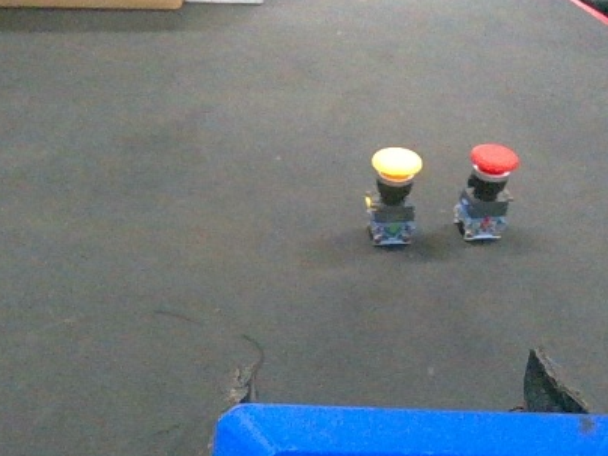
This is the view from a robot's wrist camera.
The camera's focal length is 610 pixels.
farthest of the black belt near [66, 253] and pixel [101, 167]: pixel [101, 167]
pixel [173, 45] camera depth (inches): 36.7
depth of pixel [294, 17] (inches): 41.8
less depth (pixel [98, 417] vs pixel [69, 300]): pixel [98, 417]
